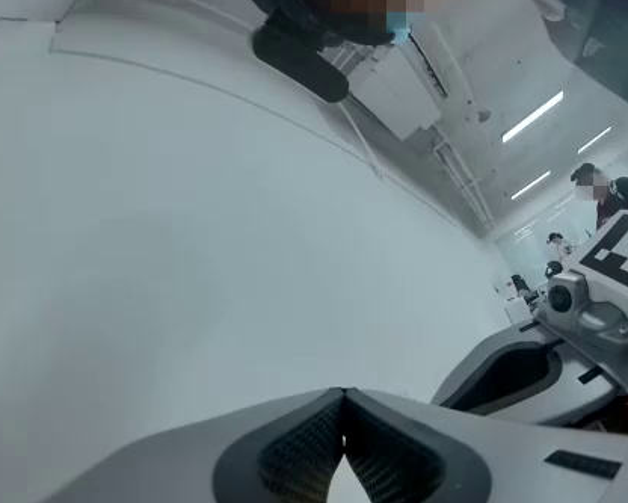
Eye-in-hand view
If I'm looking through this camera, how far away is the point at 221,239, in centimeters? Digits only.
44.4
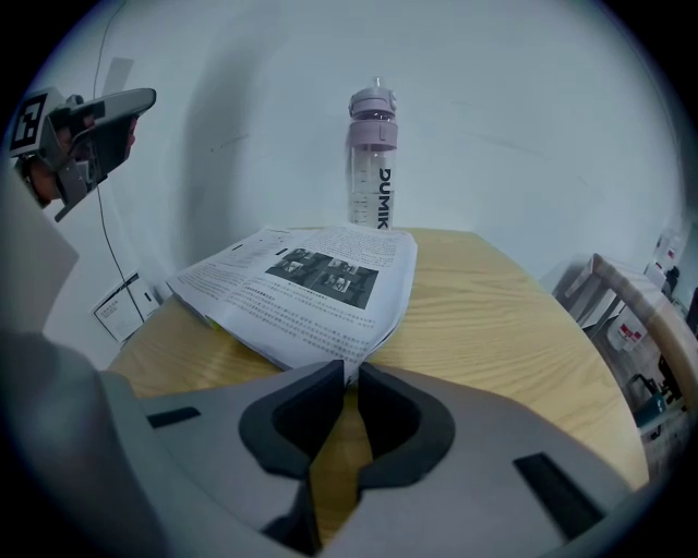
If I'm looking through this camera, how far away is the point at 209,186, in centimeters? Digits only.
36.0
